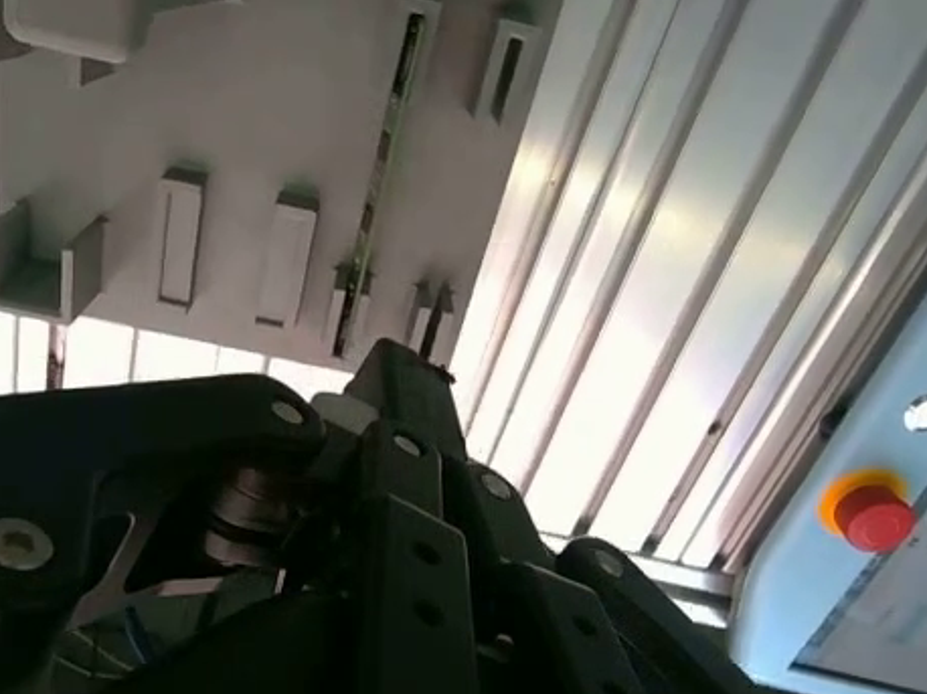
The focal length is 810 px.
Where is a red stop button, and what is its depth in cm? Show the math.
Position in the image: (871, 516)
Endpoints: (874, 486), (874, 551)
Apparent span = 551 − 486 = 65 px
True span ≈ 2.9 cm
Depth = focal length × true span / apparent span = 810 × 2.9 / 65 = 36.1 cm
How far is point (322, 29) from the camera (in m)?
0.296
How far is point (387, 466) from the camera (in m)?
0.116
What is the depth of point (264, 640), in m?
0.081
